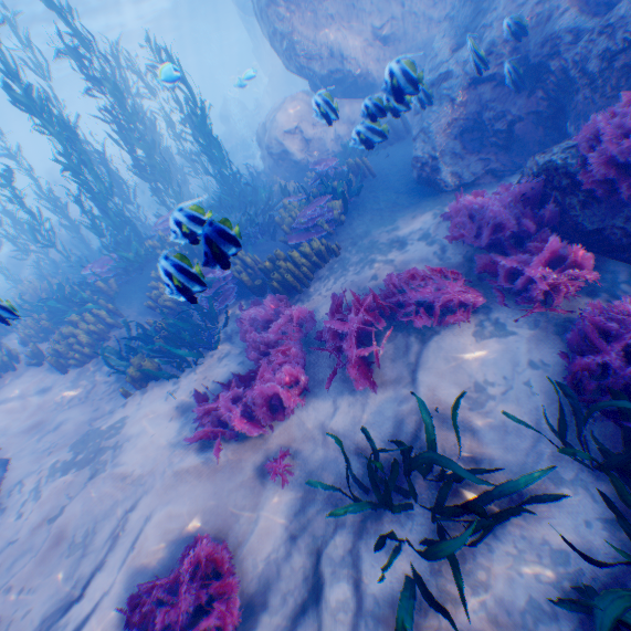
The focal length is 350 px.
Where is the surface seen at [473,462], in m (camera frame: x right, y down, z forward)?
(1.61, 1.49, 3.56)

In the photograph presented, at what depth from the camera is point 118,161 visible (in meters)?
36.1

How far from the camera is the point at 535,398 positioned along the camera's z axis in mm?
3708

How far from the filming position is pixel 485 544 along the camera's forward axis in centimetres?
302

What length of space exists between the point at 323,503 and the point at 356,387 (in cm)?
133

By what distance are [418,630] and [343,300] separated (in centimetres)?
393

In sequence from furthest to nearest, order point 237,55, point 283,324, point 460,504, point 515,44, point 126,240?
1. point 237,55
2. point 126,240
3. point 515,44
4. point 283,324
5. point 460,504

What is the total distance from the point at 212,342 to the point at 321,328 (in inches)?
102

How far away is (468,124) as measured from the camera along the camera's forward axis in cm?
724

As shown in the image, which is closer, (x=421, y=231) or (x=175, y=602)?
(x=175, y=602)

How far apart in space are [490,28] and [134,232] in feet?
34.4

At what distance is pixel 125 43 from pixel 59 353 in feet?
138

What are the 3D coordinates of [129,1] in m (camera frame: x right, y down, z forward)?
(-14.08, -23.86, 27.02)

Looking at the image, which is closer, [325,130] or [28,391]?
[28,391]

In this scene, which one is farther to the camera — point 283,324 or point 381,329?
point 283,324

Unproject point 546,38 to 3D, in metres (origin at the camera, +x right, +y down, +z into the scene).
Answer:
(4.03, -4.83, 6.06)

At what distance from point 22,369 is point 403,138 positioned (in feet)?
38.6

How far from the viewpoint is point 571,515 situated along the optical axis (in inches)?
116

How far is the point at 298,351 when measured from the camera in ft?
18.0

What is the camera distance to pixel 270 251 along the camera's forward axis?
360 inches

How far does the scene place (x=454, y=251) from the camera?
554 cm

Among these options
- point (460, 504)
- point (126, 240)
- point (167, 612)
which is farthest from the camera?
point (126, 240)

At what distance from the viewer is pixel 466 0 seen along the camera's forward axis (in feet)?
26.8
